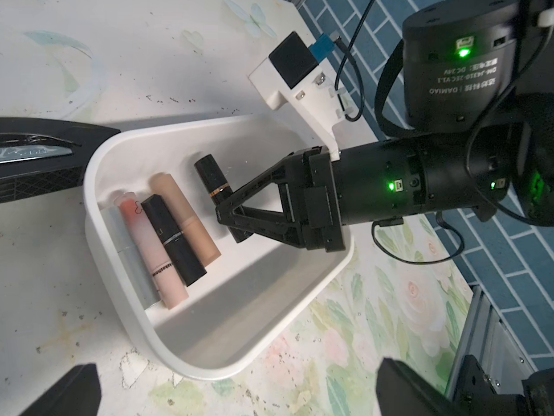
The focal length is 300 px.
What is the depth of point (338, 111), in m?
0.24
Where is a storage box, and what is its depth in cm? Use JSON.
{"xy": [116, 142], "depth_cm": 19.4}
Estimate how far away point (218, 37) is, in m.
0.45
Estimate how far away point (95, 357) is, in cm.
19.7
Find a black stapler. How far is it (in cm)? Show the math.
Pixel: (27, 161)
Opposite edges: (40, 118), (44, 193)
Span in the image = sqrt((44 - 40)^2 + (193 - 118)^2) = 75 px
Physical span: about 5.1 cm
Distance from the camera = focal length * physical span / span in the image = 300 * 5.1 / 75 = 20.4 cm
